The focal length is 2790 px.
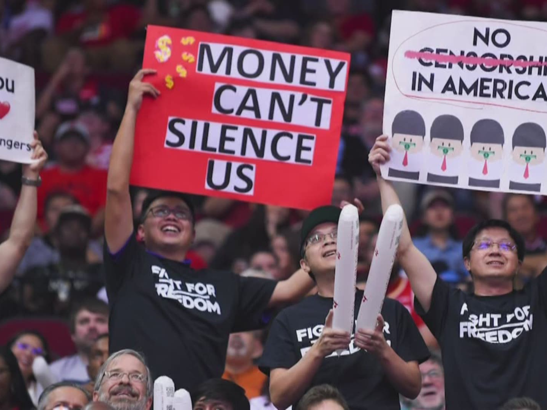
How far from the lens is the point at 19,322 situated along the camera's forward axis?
19561 millimetres

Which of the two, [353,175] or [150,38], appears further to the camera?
[353,175]

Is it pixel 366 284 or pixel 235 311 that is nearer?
pixel 366 284

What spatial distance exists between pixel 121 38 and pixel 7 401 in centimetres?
1179

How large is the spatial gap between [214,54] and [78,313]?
291 centimetres

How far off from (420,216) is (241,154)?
6.75 metres

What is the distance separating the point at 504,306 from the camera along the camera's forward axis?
14.3 m

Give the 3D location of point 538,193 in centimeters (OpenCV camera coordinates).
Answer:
(140, -6, 1474)

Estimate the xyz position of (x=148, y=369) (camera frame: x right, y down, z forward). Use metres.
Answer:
(-0.63, 0.84, 14.14)

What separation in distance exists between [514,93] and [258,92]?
1.84 m

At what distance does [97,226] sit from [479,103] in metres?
8.26

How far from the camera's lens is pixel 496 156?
14829 millimetres

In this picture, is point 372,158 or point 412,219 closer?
point 372,158

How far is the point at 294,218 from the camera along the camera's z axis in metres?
22.8

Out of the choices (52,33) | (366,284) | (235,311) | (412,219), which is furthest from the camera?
(52,33)

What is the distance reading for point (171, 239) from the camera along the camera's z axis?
51.4ft

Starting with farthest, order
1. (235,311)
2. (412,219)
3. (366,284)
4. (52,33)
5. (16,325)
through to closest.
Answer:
(52,33) > (412,219) > (16,325) > (235,311) > (366,284)

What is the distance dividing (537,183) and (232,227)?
28.7ft

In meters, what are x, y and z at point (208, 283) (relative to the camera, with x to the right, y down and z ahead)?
(-0.36, 0.44, 15.60)

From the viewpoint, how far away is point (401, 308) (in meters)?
14.5

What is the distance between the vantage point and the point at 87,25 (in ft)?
91.9

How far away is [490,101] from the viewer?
1502 cm

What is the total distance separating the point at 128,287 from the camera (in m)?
15.3
